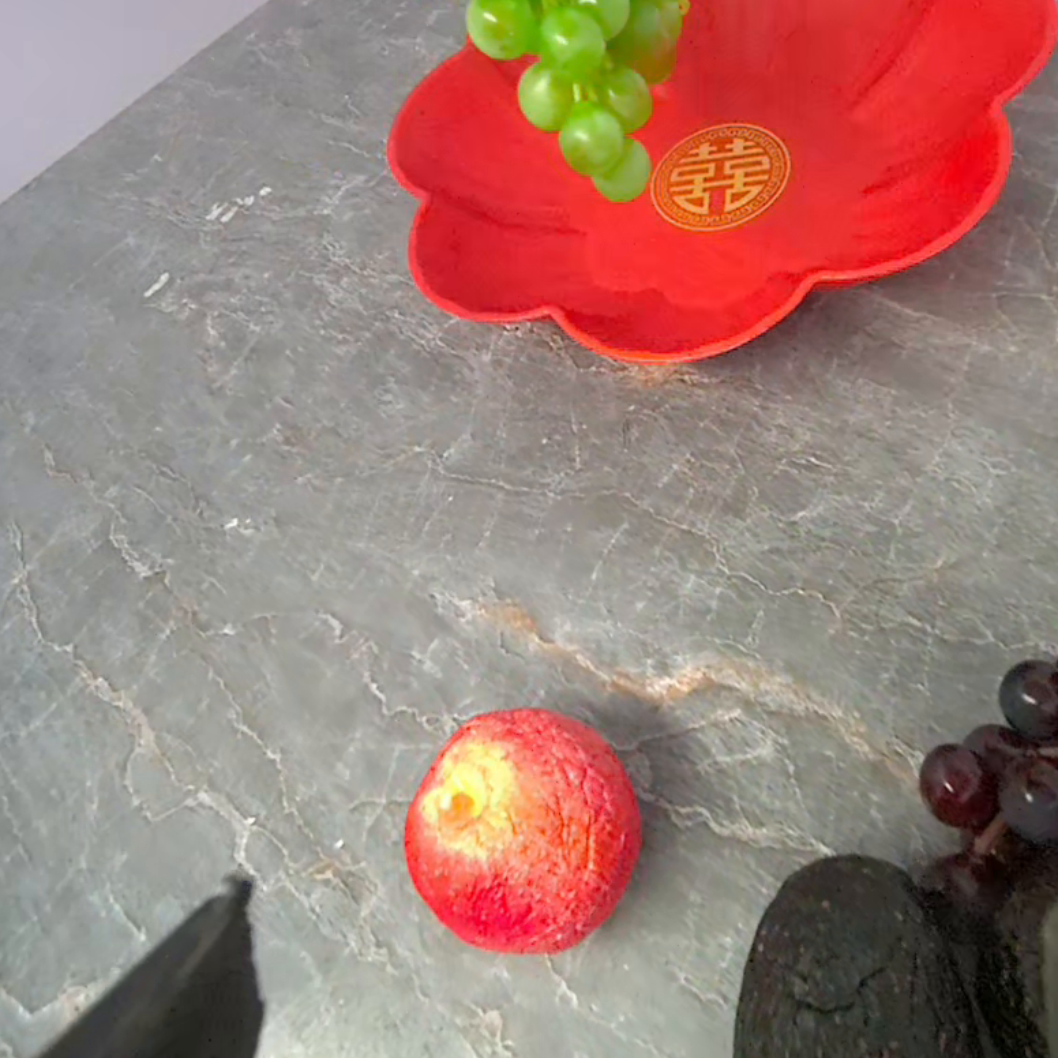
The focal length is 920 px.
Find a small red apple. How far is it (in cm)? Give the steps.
Location: (520, 815)
Edges: (422, 781), (627, 884)
Size in pixels = sqrt((627 - 422)^2 + (884 - 781)^2) = 229 px
Actual size ≈ 5.6 cm
Depth = focal length * actual size / size in pixels = 920 * 5.6 / 229 = 22.5 cm
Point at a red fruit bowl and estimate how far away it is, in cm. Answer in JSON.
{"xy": [829, 139], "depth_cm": 38.3}
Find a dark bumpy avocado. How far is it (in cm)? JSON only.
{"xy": [856, 1038], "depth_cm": 17.8}
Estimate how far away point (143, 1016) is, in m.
0.07
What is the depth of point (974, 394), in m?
0.30
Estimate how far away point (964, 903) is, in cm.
21.4
